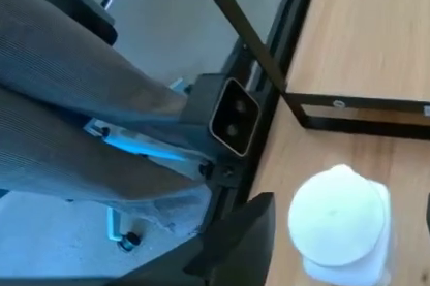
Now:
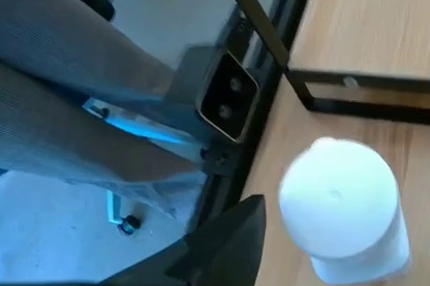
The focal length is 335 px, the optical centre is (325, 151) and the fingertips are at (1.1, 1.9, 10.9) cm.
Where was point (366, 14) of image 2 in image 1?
[350, 46]
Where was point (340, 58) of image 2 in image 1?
[329, 83]
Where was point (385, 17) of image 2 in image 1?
[366, 48]
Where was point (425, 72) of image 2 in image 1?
[400, 94]
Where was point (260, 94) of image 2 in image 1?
[262, 114]
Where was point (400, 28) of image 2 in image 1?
[379, 57]
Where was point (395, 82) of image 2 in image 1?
[376, 101]
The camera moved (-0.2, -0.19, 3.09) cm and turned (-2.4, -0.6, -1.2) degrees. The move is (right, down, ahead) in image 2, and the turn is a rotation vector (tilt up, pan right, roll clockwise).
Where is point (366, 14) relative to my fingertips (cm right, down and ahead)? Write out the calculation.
Same point in image 1: (350, 46)
Lens distortion: small
With the camera's turn undone = (350, 46) rotated by (2.4, 0.6, 1.2) degrees = (356, 31)
Disparity in y = 31 - 14 = 17 px
Pixels from centre = 31 - 151 = -120 px
Depth = (focal length * move down - pixels from centre * move ahead) / disparity = (335 * (-0.19) - (-120) * 3.09) / 17 = (-63.65 - (-370.8)) / 17 = 307.15 / 17 = 18.1 cm
Right of the camera = (x - centre x) * depth / focal length = (366 - 325) * 18.1 / 335 = 2.2 cm
Down from the camera = (y - centre y) * depth / focal length = (14 - 151) * 18.1 / 335 = -7.4 cm
Offset = (right, down, depth) - fingertips = (2.2, -7.4, 18.1) - (1.1, 1.9, 10.9) = (1.1, -9.3, 7.2) cm
Between the fingers? no
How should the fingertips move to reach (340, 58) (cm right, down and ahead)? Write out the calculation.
Same point in image 1: (329, 83)
Lens distortion: small, but there's too little parallax to triangulate reliably
Depth ~ 17.3 cm
Right of the camera = (x - centre x) * depth / focal length = (340 - 325) * 17.3 / 335 = 0.8 cm
Down from the camera = (y - centre y) * depth / focal length = (58 - 151) * 17.3 / 335 = -4.8 cm
Offset = (right, down, depth) - fingertips = (0.8, -4.8, 17.3) - (1.1, 1.9, 10.9) = (-0.3, -6.7, 6.4) cm
Between the fingers? no
